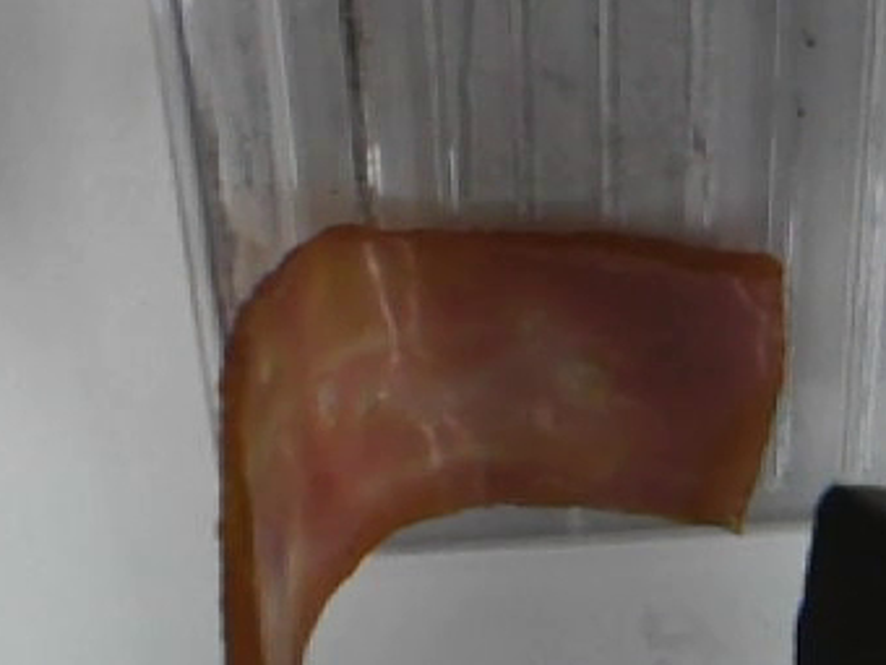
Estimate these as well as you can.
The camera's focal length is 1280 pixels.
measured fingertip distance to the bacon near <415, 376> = 0.06 m
